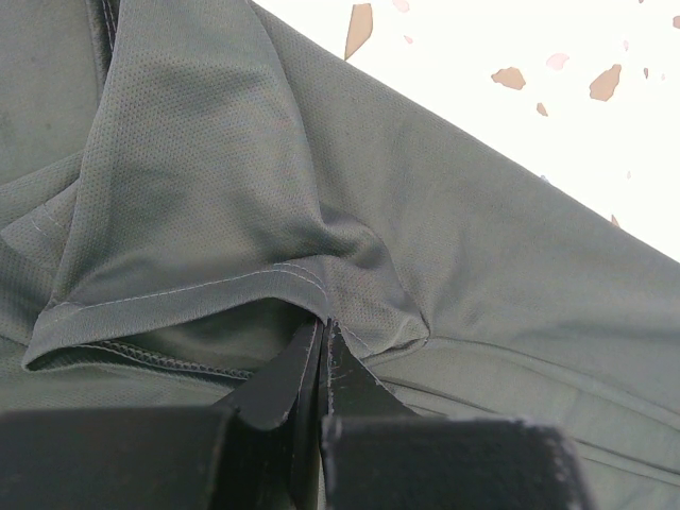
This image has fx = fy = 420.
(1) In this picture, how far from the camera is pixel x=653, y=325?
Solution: approx. 23.4 centimeters
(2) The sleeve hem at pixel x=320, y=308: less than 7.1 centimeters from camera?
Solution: nope
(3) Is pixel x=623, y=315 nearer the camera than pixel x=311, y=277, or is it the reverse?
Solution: pixel x=311, y=277
